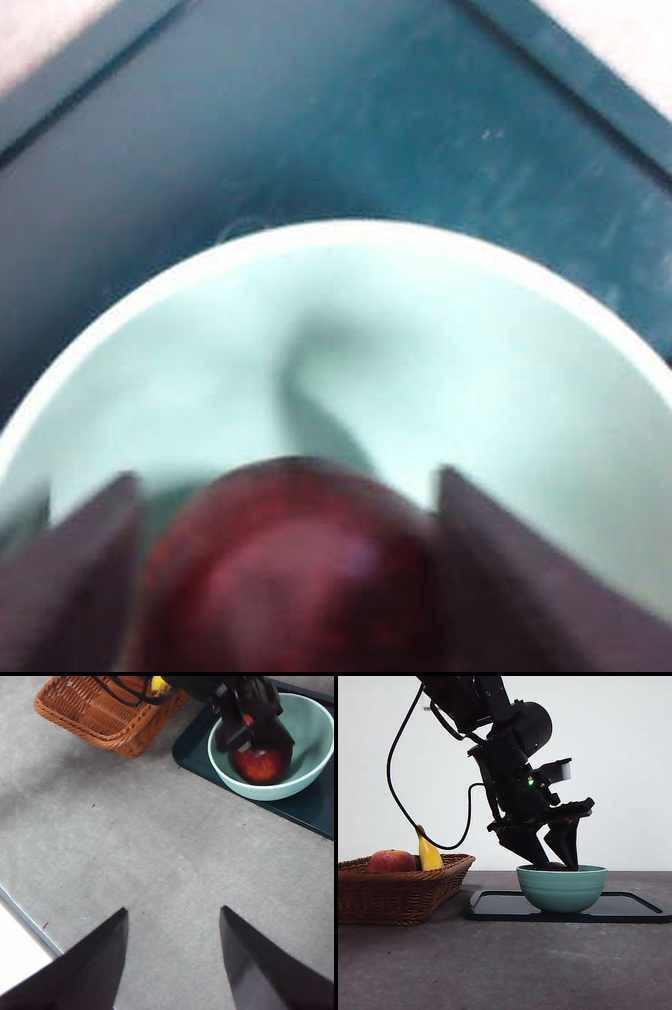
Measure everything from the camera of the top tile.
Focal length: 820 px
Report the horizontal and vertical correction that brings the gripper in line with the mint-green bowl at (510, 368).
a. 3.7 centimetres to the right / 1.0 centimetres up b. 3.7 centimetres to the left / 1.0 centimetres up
a
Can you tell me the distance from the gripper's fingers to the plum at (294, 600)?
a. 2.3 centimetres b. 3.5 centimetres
a
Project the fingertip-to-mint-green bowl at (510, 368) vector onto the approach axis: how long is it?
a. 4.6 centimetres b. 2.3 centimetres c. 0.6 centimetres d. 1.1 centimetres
b
